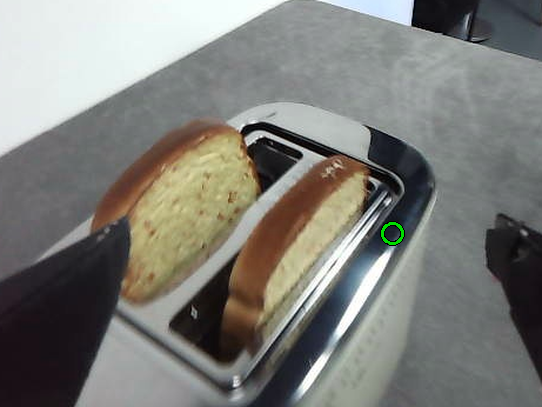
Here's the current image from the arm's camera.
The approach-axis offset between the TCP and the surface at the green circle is 143 millimetres.
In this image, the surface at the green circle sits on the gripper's right.
